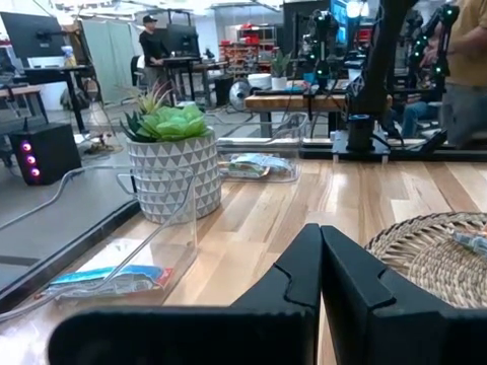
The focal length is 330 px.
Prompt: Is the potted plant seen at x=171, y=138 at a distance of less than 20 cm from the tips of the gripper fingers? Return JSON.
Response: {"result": false}

